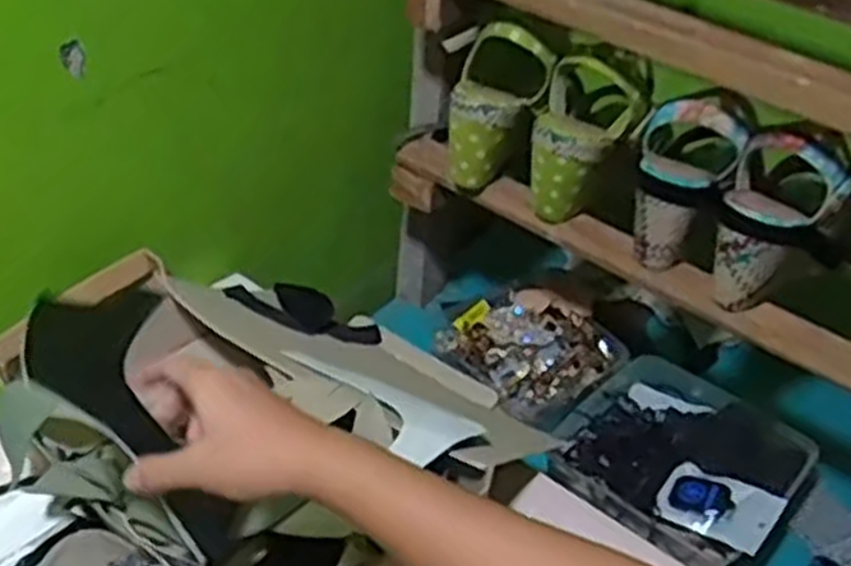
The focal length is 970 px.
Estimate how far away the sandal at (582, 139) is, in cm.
80.9
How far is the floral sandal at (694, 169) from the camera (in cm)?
77.4
